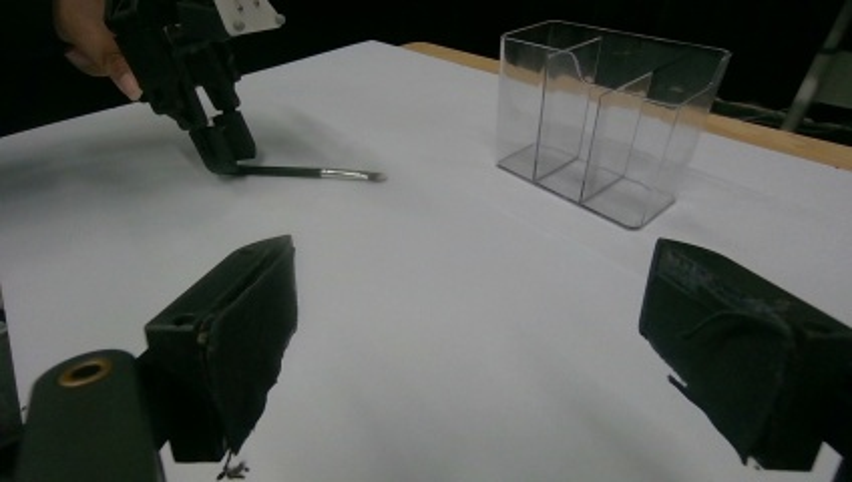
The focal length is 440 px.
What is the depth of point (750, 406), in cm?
6.7
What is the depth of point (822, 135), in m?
1.595
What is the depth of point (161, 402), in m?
0.064
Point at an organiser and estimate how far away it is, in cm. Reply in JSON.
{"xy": [607, 91], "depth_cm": 25.4}
